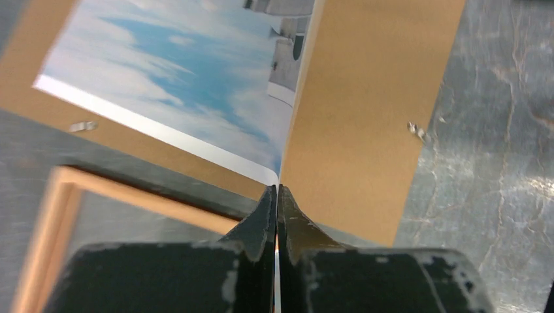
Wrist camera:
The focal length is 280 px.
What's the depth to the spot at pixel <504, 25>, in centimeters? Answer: Maybe 28.2 centimeters.
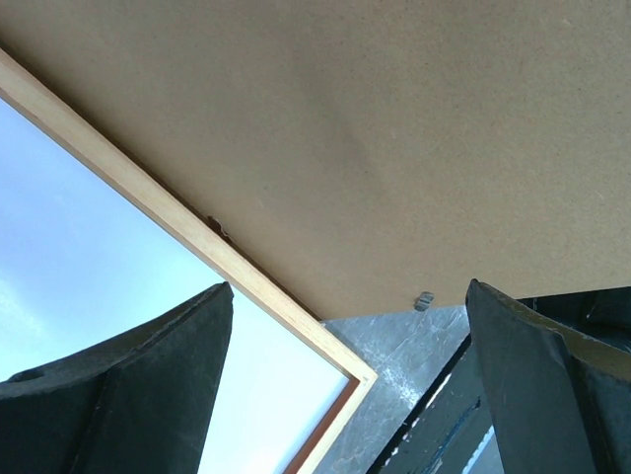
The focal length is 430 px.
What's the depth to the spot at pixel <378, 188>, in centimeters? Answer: Maybe 20.3 centimeters.
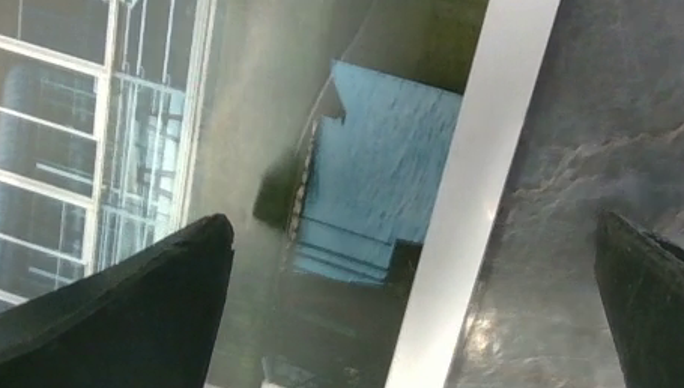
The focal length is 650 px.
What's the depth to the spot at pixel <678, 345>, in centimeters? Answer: Maybe 9.8 centimeters.
